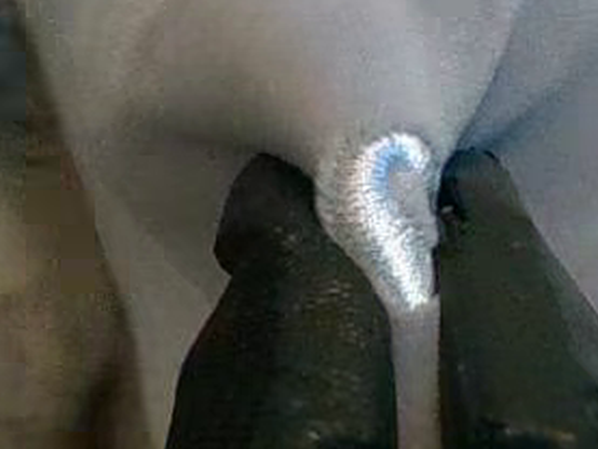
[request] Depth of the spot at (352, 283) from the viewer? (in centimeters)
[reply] Roughly 7.1 centimeters
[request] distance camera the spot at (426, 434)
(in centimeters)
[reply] Roughly 7.0 centimeters
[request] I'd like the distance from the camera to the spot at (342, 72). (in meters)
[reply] Roughly 0.077 meters
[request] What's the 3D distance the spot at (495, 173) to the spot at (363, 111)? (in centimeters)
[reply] Roughly 1.5 centimeters
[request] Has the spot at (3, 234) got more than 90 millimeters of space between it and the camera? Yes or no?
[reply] Yes
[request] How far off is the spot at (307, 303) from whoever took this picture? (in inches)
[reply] Roughly 2.7 inches
